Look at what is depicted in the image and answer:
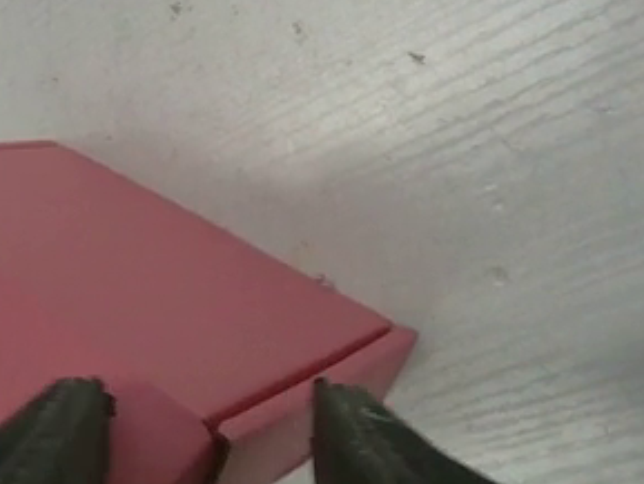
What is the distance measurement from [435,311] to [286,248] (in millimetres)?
42

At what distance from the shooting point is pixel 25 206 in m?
0.205

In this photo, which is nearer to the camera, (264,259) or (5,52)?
(264,259)

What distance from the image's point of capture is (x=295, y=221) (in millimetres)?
227

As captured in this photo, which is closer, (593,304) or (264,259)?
(593,304)

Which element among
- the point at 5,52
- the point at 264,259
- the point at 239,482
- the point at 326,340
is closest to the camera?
the point at 239,482

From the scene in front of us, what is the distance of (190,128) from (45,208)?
0.163 ft

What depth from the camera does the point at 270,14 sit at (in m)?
0.223

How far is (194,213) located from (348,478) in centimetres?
13.3

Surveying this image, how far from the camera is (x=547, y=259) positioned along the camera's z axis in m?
0.200

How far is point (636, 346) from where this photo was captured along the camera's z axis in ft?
0.635

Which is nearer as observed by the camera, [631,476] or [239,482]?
[239,482]

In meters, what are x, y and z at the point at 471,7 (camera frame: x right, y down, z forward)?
(0.032, -0.052, 0.200)

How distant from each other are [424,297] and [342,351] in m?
0.032

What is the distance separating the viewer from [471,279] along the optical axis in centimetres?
20.8

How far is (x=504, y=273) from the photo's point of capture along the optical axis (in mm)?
204

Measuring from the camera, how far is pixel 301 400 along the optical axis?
6.63 inches

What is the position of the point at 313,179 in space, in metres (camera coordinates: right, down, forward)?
(-0.003, -0.016, 0.223)

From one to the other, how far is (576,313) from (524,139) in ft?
0.129

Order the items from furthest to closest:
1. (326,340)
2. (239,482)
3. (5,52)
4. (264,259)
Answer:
(5,52) → (264,259) → (326,340) → (239,482)

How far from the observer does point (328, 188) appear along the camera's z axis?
0.222m

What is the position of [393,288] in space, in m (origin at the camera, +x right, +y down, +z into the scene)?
(0.017, 0.011, 0.217)

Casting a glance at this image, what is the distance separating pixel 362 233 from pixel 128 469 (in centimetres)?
9.4
